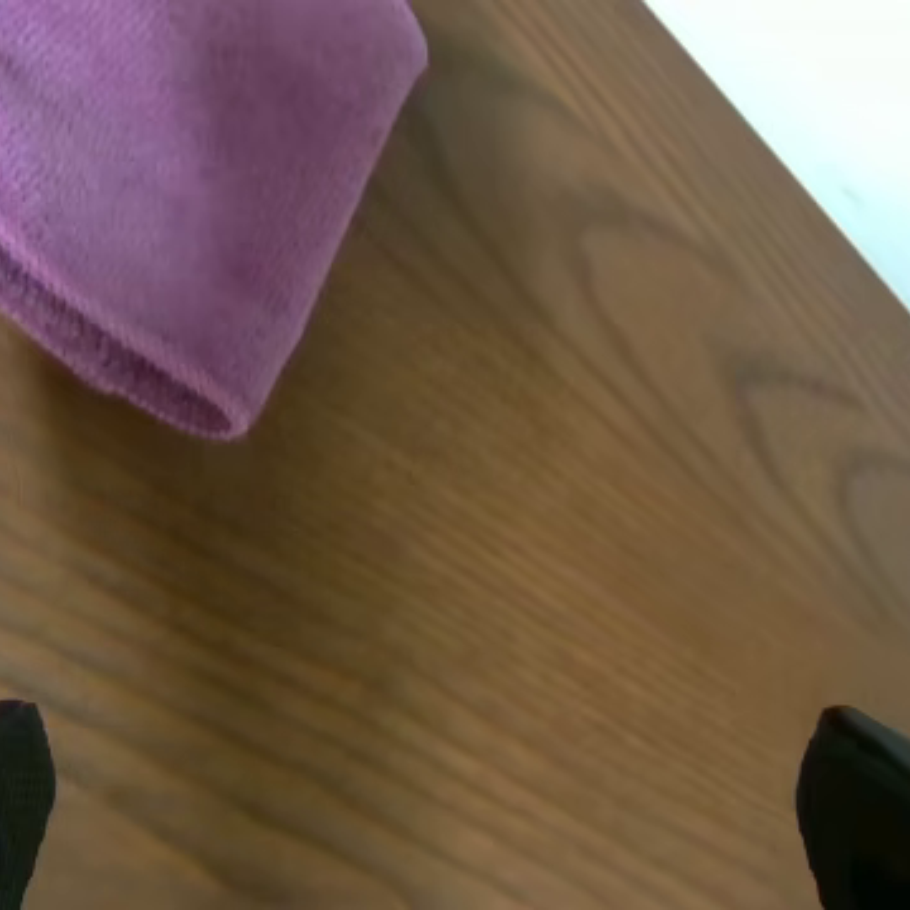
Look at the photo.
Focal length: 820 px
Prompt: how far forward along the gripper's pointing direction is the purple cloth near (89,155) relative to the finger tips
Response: 0.107m from the fingertips.

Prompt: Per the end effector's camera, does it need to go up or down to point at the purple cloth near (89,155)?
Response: Direction: up.

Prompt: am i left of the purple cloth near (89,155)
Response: no

